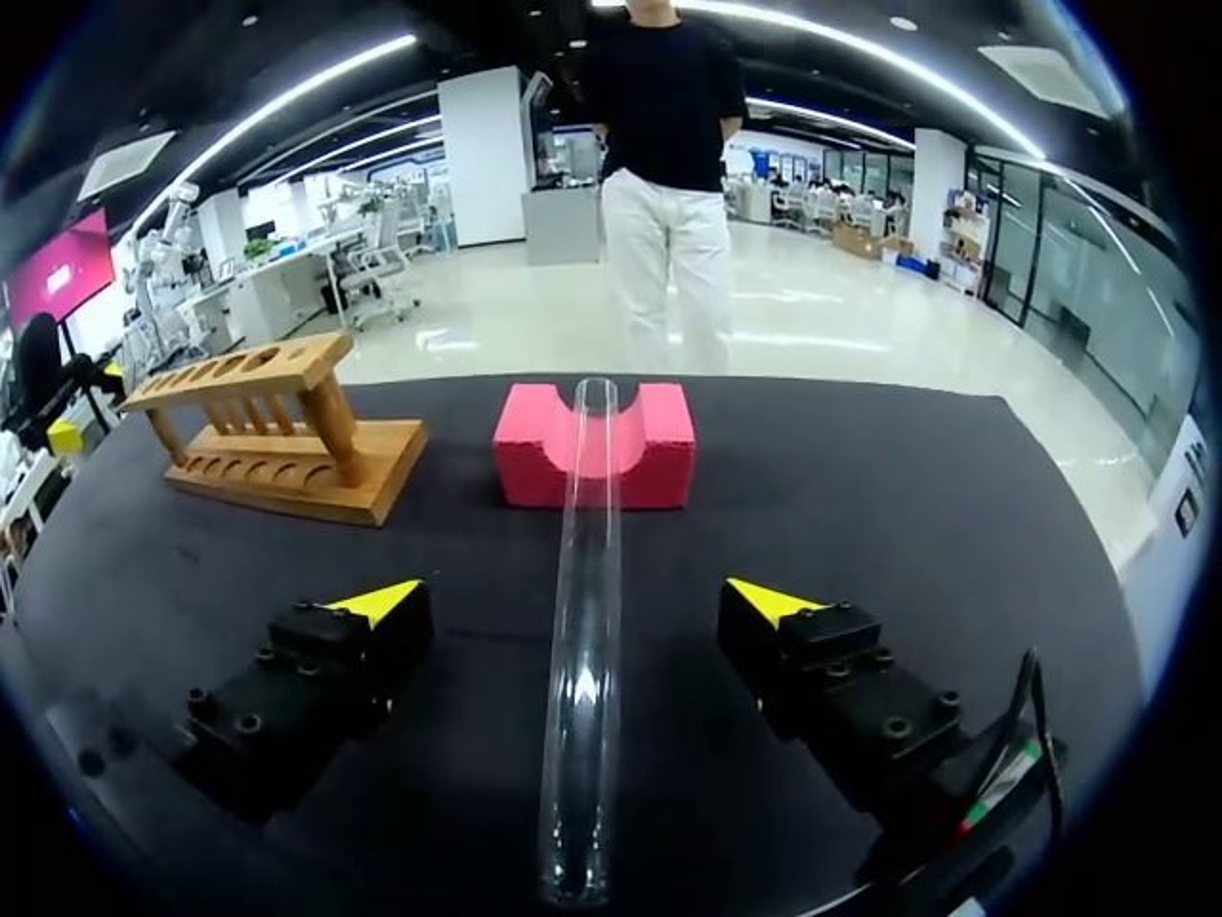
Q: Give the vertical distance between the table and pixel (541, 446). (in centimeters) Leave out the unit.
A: 3.5
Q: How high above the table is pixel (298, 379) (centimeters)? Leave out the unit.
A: 8.1
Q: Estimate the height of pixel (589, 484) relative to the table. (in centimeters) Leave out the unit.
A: 1.8
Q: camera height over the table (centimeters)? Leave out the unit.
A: 13.4
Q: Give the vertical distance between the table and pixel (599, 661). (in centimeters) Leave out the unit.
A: 0.0
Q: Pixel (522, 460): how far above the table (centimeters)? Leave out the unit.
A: 2.8
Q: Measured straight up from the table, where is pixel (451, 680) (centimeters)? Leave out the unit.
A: 0.0
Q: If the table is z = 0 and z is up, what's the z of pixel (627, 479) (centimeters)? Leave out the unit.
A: 1.8
